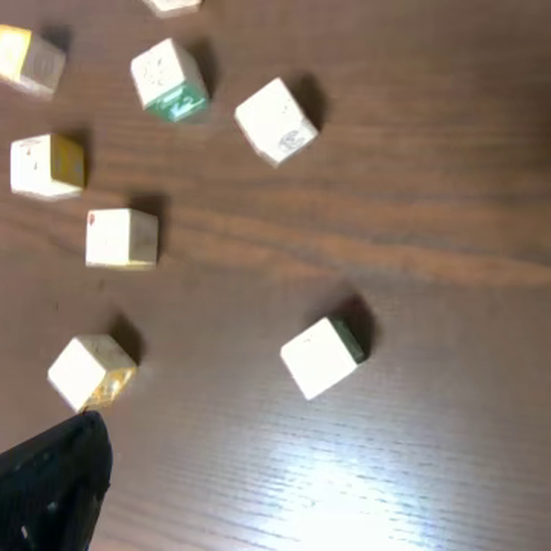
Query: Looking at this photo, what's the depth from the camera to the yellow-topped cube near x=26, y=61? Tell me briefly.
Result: Depth: 318 mm.
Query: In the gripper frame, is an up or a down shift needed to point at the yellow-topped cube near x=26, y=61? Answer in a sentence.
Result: It's up in the gripper's frame.
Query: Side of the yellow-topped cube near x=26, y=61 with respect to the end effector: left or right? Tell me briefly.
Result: The yellow-topped cube near x=26, y=61? left.
